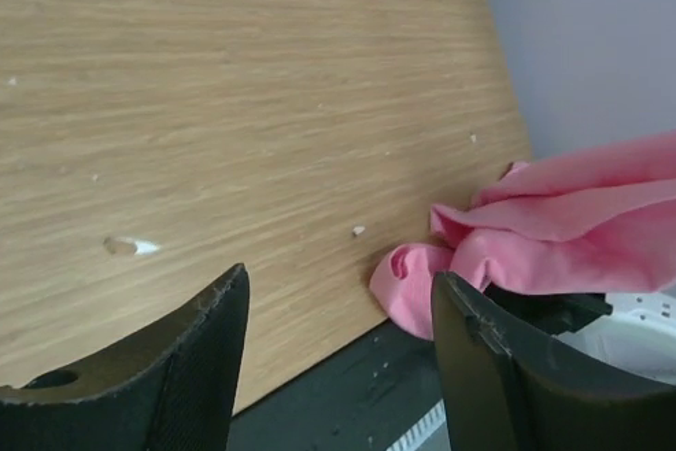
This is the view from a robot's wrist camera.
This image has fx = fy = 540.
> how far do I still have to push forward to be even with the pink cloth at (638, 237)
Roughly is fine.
8 in
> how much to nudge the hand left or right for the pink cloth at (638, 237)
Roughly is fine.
11 in to the right
